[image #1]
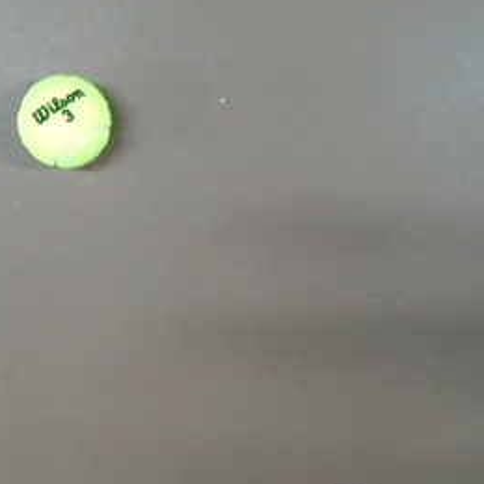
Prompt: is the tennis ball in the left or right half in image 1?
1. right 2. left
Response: 2

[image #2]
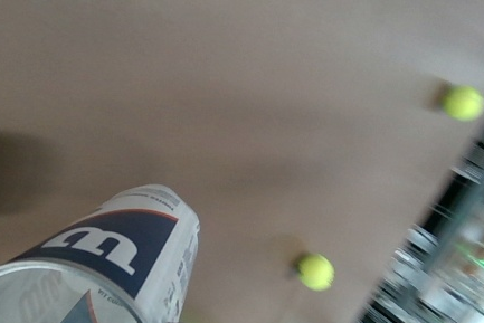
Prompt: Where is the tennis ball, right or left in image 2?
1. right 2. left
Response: 1

